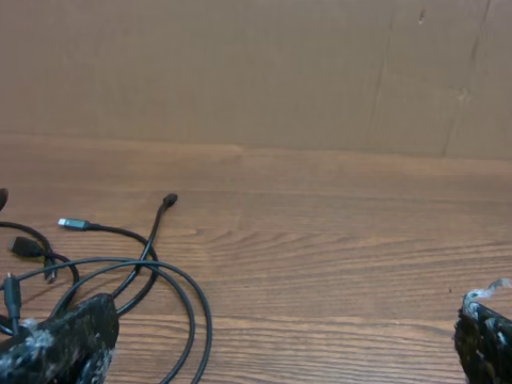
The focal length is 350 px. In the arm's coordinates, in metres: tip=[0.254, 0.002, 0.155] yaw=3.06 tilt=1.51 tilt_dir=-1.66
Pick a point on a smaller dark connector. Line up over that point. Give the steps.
Smaller dark connector: pixel (12, 288)
Where the gripper would land: below the picture
Gap right in the picture ~ -0.197 m
Gap up in the picture ~ 0.118 m
Picture right, in the arm's axes = (cos(yaw), sin(yaw)) = (cos(3.06), sin(3.06)) = (-0.997, 0.082)
Picture up, in the arm's axes = (-sin(yaw), cos(yaw)) = (-0.082, -0.997)
Move = gap right * picture right + gap up * picture up = -0.197 * (-0.997, 0.082) + 0.118 * (-0.082, -0.997) = (0.187, -0.134) m
New position = tip + move = (0.254, 0.002) + (0.187, -0.134) = (0.441, -0.132) m
Length of the move = sqrt(0.187**2 + (-0.134)**2) = 0.230 m
Lined up already (within 0.02 m)? 0.230 >= 0.02, so no
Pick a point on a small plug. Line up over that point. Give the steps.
Small plug: pixel (76, 224)
Where the gripper would land: below the picture
Gap right in the picture ~ -0.227 m
Gap up in the picture ~ 0.244 m
Picture right, in the arm's axes = (cos(yaw), sin(yaw)) = (cos(3.06), sin(3.06)) = (-0.997, 0.082)
Picture up, in the arm's axes = (-sin(yaw), cos(yaw)) = (-0.082, -0.997)
Move = gap right * picture right + gap up * picture up = -0.227 * (-0.997, 0.082) + 0.244 * (-0.082, -0.997) = (0.206, -0.262) m
New position = tip + move = (0.254, 0.002) + (0.206, -0.262) = (0.460, -0.260) m
Length of the move = sqrt(0.206**2 + (-0.262)**2) = 0.333 m
Lined up already (within 0.02 m)? 0.333 >= 0.02, so no
